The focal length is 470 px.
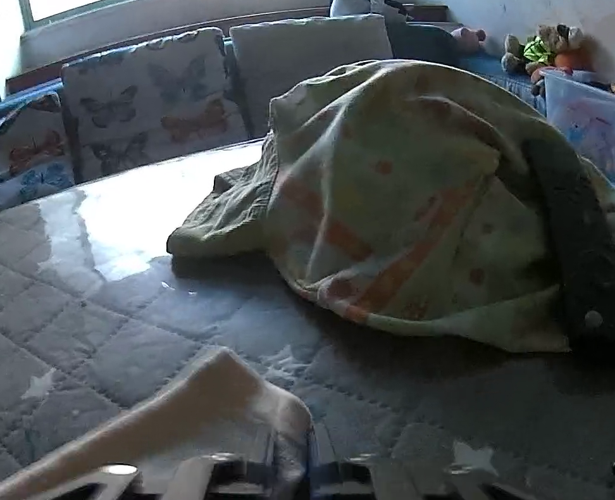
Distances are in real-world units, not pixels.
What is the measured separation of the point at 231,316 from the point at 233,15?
7.899 ft

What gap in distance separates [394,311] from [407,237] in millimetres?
40

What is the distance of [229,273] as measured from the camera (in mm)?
285

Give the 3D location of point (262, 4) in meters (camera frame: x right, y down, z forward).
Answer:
(-0.226, -1.329, 2.272)

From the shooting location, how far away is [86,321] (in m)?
0.256

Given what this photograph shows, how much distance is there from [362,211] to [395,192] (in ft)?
0.068

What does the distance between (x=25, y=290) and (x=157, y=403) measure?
20.3 cm

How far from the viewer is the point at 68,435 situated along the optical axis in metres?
0.181

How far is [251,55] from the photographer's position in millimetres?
1628

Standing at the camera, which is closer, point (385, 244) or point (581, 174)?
point (385, 244)

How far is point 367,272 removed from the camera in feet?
0.740

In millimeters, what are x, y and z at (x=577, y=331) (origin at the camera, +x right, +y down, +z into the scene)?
(119, 32, 180)

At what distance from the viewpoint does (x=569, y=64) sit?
136.1 cm

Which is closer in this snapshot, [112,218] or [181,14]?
[112,218]

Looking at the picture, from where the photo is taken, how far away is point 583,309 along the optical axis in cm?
18.7

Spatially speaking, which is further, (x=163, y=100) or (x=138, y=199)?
(x=163, y=100)

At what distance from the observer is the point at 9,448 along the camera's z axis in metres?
0.174

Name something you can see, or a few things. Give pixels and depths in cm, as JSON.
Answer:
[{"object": "cream sleeve", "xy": [226, 390], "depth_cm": 16.8}]
